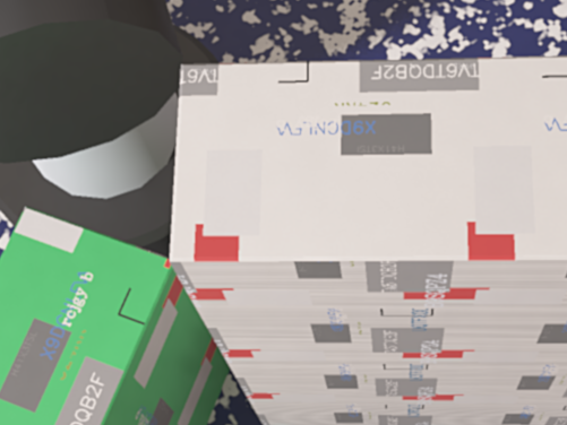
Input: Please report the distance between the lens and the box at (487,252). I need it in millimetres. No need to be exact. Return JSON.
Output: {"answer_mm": 272}
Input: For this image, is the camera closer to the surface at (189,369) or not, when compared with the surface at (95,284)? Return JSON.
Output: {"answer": false}
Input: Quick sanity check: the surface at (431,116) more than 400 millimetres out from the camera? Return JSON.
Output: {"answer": false}
